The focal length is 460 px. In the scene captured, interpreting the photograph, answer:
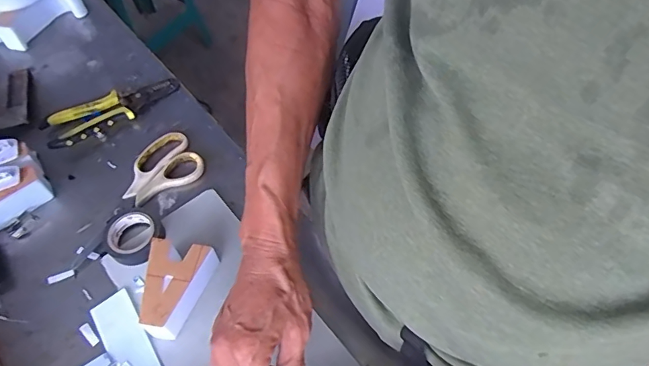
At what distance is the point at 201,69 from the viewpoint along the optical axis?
5.563 ft

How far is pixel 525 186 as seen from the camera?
0.773 feet

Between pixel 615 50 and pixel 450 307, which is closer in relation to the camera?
pixel 615 50

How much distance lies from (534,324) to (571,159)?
8.6 centimetres

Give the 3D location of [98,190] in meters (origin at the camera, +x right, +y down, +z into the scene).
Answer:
(-0.268, 0.008, 0.545)

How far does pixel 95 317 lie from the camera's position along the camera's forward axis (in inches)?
17.83

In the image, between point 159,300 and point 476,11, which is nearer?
point 476,11

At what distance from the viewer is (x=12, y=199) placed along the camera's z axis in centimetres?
50.0

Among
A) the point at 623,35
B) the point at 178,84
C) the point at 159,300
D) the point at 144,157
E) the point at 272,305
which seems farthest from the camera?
the point at 178,84

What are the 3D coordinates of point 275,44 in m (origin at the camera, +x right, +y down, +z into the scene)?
(-0.041, -0.114, 0.380)

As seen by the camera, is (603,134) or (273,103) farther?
(273,103)

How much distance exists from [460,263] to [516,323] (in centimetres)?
4.2

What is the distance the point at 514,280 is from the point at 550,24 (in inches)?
5.06

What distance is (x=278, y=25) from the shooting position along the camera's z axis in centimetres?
37.9

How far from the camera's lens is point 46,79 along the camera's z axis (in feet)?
2.090

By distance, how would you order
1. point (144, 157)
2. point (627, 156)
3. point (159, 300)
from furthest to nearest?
point (144, 157)
point (159, 300)
point (627, 156)

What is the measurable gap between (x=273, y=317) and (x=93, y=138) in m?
0.375

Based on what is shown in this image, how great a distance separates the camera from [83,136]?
562 millimetres

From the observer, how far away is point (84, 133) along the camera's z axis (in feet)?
1.847

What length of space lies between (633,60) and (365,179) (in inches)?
6.24

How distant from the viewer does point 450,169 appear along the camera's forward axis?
249 millimetres

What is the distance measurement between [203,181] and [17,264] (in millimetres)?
212

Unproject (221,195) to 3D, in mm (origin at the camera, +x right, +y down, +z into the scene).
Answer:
(-119, 14, 530)
